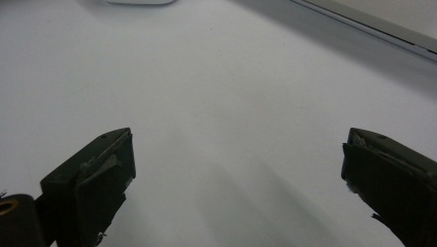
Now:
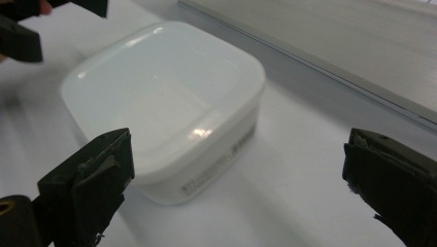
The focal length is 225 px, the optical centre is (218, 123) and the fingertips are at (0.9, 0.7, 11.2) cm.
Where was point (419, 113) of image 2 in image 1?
[429, 47]
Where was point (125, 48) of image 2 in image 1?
out of view
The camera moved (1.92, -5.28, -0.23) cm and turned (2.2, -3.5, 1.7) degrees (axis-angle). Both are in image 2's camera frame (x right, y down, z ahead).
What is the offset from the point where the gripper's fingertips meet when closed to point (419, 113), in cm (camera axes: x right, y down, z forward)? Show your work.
Match in image 1: (429, 47)
Lens distortion: small
Corrected for the turn = (429, 47) rotated by (-2.2, 3.5, -1.7) degrees = (451, 45)
Shift in y = 45 - 113 = -68 px
Pixels from centre = 45 - 123 = -78 px
Depth = (focal length * move down - pixels from centre * move ahead) / shift = (225 * (-5.28) - (-78) * (-0.23)) / (-68) = (-1188 - 17.94) / (-68) = -1205.94 / (-68) = 17.7 cm
Right of the camera ~ 16.1 cm
Down from the camera ~ -0.8 cm
Offset = (right, down, depth) - fingertips = (16.1, -0.8, 17.7) - (0.9, 0.7, 11.2) = (15.2, -1.5, 6.5) cm
Is that point where the fingertips would close? no
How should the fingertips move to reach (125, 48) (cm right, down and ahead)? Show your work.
Match in image 1: out of view, so can't triangulate
Estimated depth ~ 17.4 cm
Right of the camera = (x - centre x) * depth / focal length = (125 - 218) * 17.4 / 225 = -7.2 cm
Down from the camera = (y - centre y) * depth / focal length = (48 - 123) * 17.4 / 225 = -5.8 cm
Offset = (right, down, depth) - fingertips = (-7.2, -5.8, 17.4) - (0.9, 0.7, 11.2) = (-8.1, -6.5, 6.2) cm
Is that point where the fingertips would close? no
